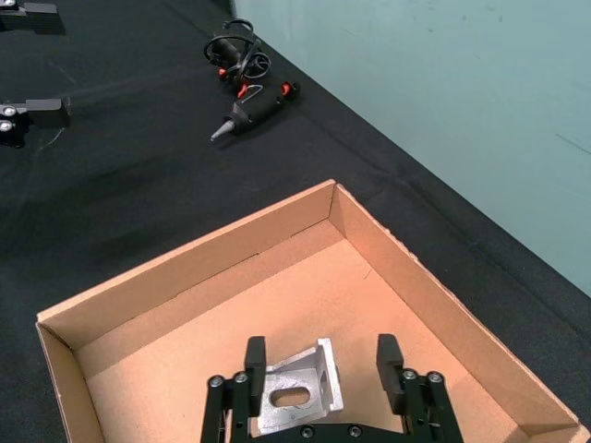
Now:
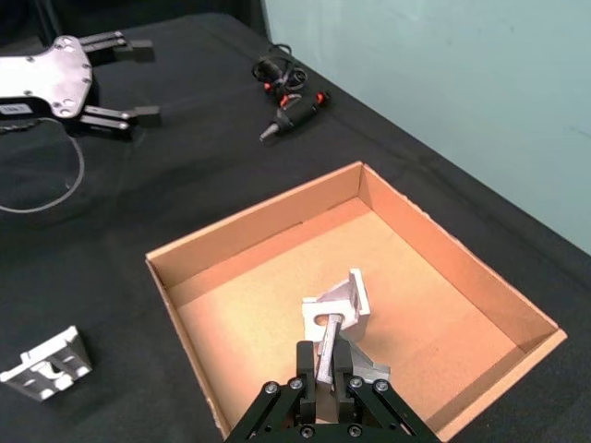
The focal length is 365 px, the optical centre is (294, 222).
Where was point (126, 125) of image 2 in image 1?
[10, 125]
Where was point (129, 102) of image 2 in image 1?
[50, 82]
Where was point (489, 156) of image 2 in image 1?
[466, 158]
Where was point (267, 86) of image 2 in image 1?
[222, 72]
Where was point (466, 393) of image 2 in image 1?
out of view
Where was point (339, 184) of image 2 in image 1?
[306, 207]
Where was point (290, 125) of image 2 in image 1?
[248, 123]
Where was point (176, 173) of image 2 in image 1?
[102, 180]
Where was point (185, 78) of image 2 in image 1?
[123, 54]
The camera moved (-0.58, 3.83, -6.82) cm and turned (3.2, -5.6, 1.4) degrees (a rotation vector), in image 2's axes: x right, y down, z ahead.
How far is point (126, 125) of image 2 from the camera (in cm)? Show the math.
Match in image 1: (10, 125)
Lens distortion: small
Without the rotation = (10, 125) rotated by (-3.2, 5.6, -1.4) degrees = (64, 158)
Shift in x = 64 - 126 = -62 px
Pixels from centre = 64 - 294 = -230 px
Depth = (focal length * move right - pixels from centre * move ahead) / shift = (365 * (-0.58) - (-230) * (-6.82)) / (-62) = (-211.7 - 1568.6) / (-62) = -1780.3 / (-62) = 28.7 cm
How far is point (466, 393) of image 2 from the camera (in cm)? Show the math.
Match in image 1: out of view, so can't triangulate
Depth by eye ≈ 23.5 cm
